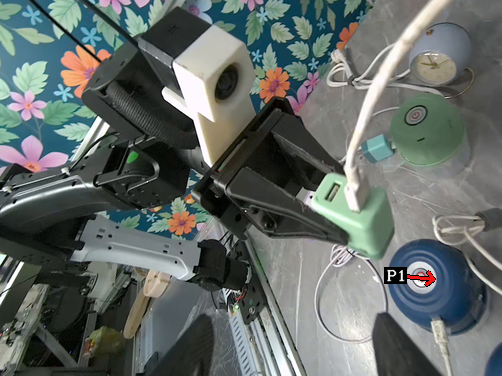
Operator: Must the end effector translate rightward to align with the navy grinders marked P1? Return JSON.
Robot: {"result": true}
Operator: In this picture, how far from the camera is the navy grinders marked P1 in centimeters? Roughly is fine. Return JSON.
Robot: {"result_cm": 25}
